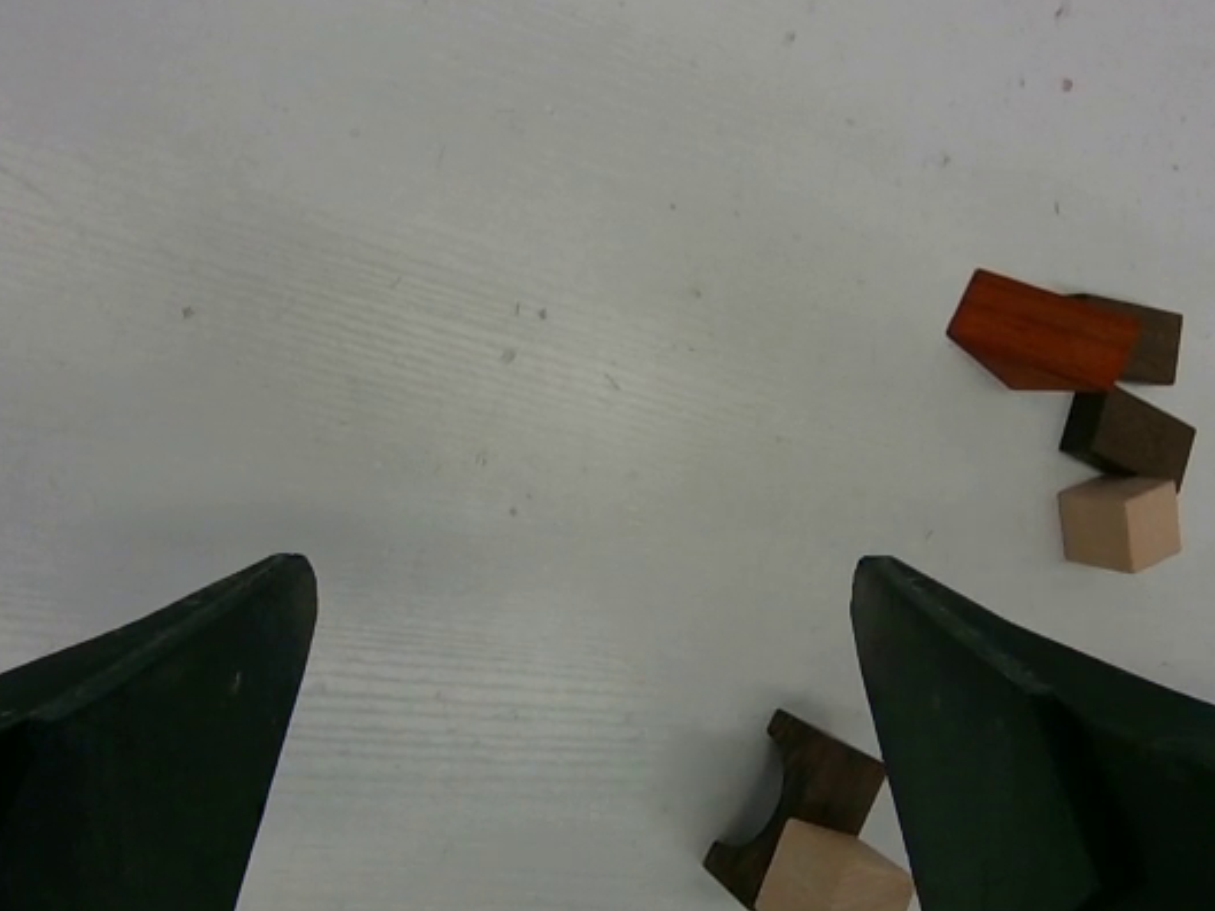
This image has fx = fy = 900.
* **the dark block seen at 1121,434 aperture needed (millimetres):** 31
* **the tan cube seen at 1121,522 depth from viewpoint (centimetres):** 34
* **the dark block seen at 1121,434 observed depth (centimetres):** 35
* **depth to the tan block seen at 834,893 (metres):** 0.26
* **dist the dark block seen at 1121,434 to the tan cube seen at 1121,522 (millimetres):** 38
